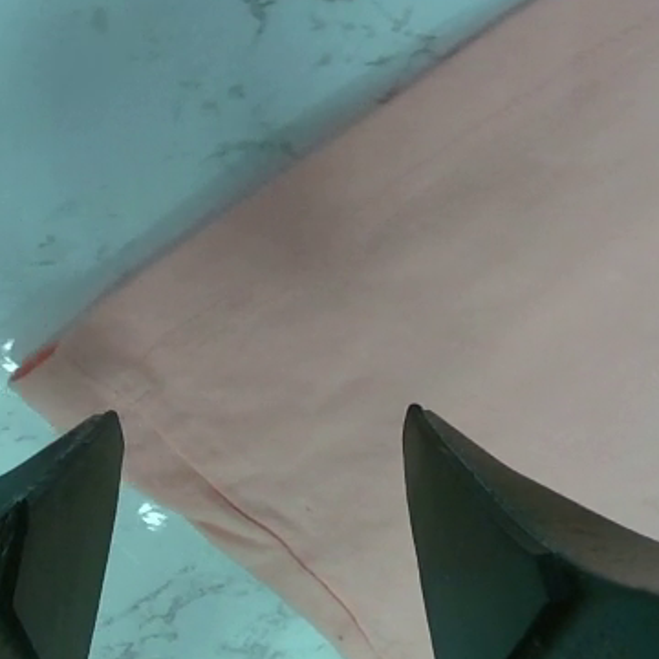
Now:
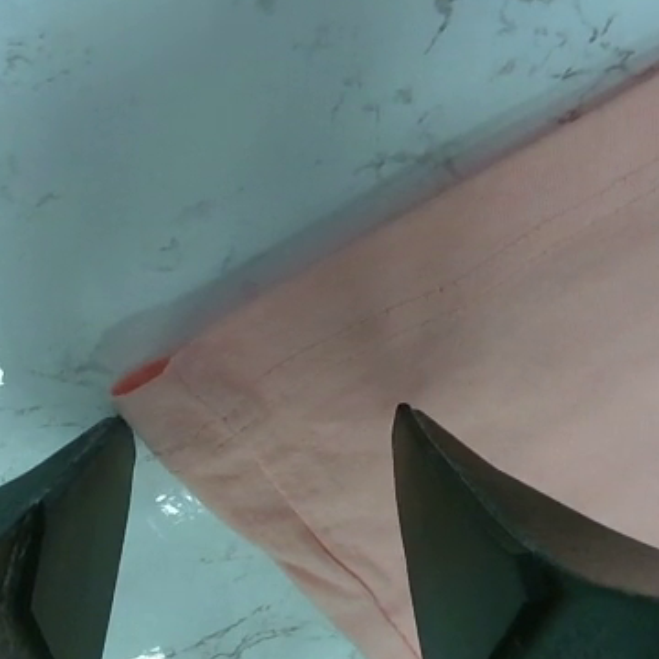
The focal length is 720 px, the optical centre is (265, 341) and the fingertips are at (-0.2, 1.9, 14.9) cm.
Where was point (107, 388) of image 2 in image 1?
[7, 375]
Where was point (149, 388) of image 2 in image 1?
[43, 371]
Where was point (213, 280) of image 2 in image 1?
[90, 268]
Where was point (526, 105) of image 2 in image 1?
[347, 90]
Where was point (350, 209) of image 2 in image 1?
[204, 194]
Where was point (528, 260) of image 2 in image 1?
[373, 225]
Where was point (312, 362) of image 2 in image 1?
[193, 333]
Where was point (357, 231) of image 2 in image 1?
[214, 213]
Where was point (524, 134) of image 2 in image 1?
[350, 115]
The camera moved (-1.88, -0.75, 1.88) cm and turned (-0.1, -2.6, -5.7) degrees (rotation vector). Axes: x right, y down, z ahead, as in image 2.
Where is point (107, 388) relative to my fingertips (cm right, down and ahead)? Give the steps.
In image 1: (7, 375)
Lens distortion: small
Corrected for the turn = (7, 375) rotated by (0.1, 2.6, 5.7) degrees = (41, 349)
Parallax in x = 41 - 107 = -66 px
Pixels from centre = 41 - 265 = -224 px
Depth = (focal length * move right - pixels from centre * move ahead) / parallax = (720 * (-1.88) - (-224) * 1.88) / (-66) = (-1353.6 - (-421.12)) / (-66) = -932.48 / (-66) = 14.1 cm
Right of the camera = (x - centre x) * depth / focal length = (107 - 265) * 14.1 / 720 = -3.1 cm
Down from the camera = (y - centre y) * depth / focal length = (388 - 341) * 14.1 / 720 = 0.9 cm
Offset = (right, down, depth) - fingertips = (-3.1, 0.9, 14.1) - (-0.2, 1.9, 14.9) = (-2.9, -1.0, -0.8) cm
Between the fingers? maybe
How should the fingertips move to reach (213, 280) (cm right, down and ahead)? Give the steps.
In image 1: (90, 268)
Lens distortion: small
Corrected for the turn = (90, 268) rotated by (0.1, 2.6, 5.7) degrees = (132, 252)
Parallax in x = 132 - 213 = -81 px
Pixels from centre = 132 - 265 = -133 px
Depth = (focal length * move right - pixels from centre * move ahead) / parallax = (720 * (-1.88) - (-133) * 1.88) / (-81) = (-1353.6 - (-250.04)) / (-81) = -1103.56 / (-81) = 13.6 cm
Right of the camera = (x - centre x) * depth / focal length = (213 - 265) * 13.6 / 720 = -1.0 cm
Down from the camera = (y - centre y) * depth / focal length = (280 - 341) * 13.6 / 720 = -1.2 cm
Offset = (right, down, depth) - fingertips = (-1.0, -1.2, 13.6) - (-0.2, 1.9, 14.9) = (-0.8, -3.1, -1.3) cm
Between the fingers? no
